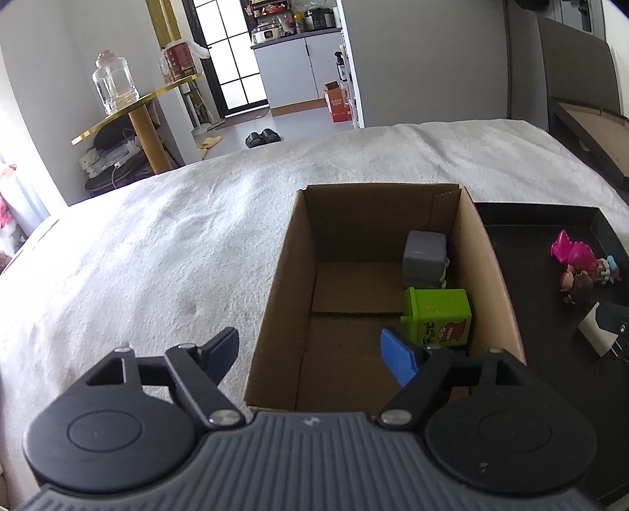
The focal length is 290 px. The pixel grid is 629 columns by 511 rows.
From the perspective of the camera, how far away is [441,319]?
7.30 inches

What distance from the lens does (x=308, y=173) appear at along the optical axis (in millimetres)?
508

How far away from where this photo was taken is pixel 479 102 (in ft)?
3.976

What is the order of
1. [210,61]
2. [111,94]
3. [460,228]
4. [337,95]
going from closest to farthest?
[460,228]
[111,94]
[337,95]
[210,61]

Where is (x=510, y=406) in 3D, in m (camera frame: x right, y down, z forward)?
(0.051, 0.037, 0.054)

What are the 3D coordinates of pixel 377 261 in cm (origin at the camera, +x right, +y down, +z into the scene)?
(6.8, 0.0, 28.6)

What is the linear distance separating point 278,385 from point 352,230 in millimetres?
156

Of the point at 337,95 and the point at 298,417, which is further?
the point at 337,95

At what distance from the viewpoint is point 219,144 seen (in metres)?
2.181

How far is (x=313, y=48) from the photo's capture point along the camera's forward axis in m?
1.962

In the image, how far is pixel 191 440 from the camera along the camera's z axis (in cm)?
5.0

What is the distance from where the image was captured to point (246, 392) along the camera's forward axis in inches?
5.09

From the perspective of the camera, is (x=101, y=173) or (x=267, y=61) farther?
(x=267, y=61)

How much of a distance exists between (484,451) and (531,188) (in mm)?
457

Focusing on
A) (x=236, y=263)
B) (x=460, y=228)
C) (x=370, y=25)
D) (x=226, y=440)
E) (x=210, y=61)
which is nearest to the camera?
(x=226, y=440)

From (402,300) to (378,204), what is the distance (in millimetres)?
86

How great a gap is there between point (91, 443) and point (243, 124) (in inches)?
111.36

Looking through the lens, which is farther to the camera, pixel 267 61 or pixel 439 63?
pixel 267 61

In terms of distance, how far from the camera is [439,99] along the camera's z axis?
4.083 ft

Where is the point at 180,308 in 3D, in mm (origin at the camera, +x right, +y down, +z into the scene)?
(-147, 54, 308)

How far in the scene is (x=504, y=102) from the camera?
1173mm

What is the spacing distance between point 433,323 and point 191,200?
504 mm

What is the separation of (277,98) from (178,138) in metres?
1.211
